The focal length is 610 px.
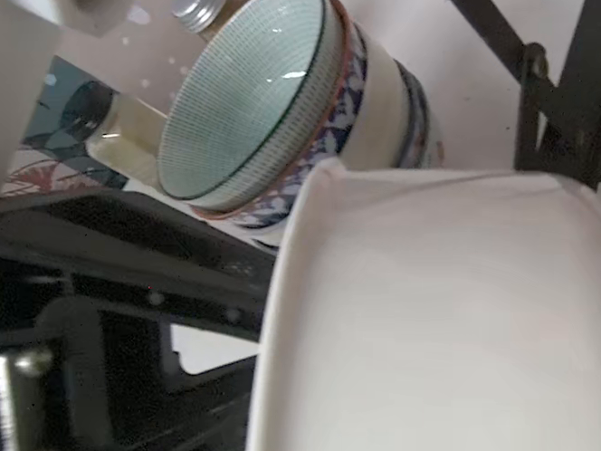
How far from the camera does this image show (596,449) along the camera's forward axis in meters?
0.067

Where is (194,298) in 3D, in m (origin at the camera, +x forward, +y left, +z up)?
(0.149, 0.021, -0.015)

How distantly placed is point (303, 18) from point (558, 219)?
0.854 feet

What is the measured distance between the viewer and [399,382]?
73 mm

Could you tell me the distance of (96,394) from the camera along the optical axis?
15.0 cm

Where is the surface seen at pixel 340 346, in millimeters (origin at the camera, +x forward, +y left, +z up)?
(77, -6, -14)

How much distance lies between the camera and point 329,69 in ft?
0.876

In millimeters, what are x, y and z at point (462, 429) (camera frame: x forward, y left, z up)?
(69, -19, -22)

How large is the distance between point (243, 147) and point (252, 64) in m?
0.042

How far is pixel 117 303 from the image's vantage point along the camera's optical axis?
0.145 metres

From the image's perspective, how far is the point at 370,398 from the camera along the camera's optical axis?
73 mm

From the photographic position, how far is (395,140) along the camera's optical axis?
286mm

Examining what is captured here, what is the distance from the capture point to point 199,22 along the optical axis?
422mm

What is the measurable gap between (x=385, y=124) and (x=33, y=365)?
0.597 feet

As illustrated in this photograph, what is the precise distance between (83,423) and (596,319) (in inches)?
4.45

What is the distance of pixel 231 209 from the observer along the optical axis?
28.7cm
